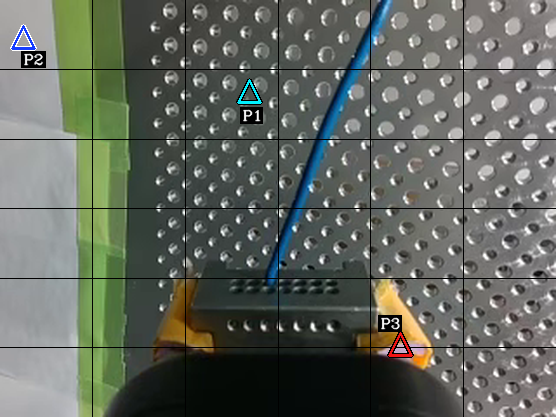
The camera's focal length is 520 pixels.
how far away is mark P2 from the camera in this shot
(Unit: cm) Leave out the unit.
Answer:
36.3
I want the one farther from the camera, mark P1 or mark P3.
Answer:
mark P1
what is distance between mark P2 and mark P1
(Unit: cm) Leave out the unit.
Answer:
16.5
